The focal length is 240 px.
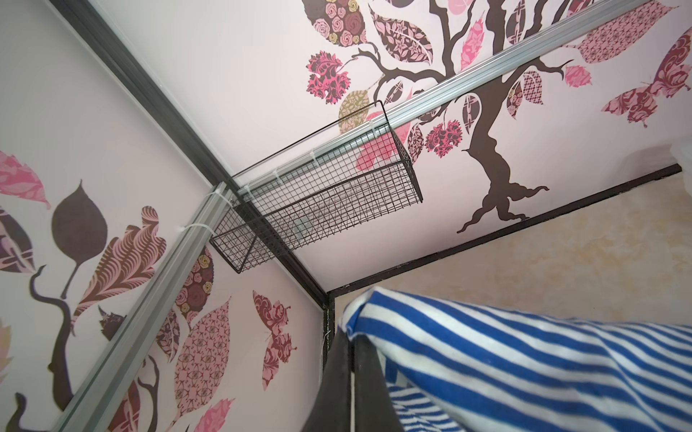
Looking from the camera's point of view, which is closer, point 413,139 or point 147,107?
point 147,107

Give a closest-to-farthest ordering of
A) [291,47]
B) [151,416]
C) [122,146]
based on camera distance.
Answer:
[151,416] < [122,146] < [291,47]

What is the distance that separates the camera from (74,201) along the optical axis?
0.292 m

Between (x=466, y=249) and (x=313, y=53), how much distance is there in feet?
1.941

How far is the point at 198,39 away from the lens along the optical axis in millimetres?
416

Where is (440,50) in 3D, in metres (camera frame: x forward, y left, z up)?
(0.452, -0.174, 0.278)

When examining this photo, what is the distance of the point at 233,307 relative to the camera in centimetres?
45.7

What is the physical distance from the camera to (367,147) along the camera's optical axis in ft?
1.742

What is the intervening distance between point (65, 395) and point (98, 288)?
3.87 inches

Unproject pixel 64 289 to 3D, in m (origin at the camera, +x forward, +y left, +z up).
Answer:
(0.258, 0.302, -0.081)

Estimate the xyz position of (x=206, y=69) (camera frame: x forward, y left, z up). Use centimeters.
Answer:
(44.1, 25.7, 23.9)

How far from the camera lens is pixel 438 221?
681 millimetres

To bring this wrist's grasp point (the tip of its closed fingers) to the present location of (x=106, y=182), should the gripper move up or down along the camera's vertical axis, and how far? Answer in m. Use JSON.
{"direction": "up", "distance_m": 0.085}

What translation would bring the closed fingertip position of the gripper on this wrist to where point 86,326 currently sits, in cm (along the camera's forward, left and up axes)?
(16.7, 28.5, -7.0)

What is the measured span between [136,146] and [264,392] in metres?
0.461

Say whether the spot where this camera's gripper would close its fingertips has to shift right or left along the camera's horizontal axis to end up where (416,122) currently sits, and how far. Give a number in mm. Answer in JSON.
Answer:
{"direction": "right", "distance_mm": 153}

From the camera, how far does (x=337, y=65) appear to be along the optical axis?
45.3 centimetres

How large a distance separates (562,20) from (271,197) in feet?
2.177

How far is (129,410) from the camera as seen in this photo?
0.274 m

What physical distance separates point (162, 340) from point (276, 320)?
25.7 centimetres

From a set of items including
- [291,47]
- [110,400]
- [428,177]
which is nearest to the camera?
[110,400]

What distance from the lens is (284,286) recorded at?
63.5cm

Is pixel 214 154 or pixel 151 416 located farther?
pixel 214 154

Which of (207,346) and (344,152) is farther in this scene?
(344,152)

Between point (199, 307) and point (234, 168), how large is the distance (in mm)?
283

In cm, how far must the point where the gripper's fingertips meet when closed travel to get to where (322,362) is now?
62.7

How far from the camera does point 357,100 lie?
1.607ft
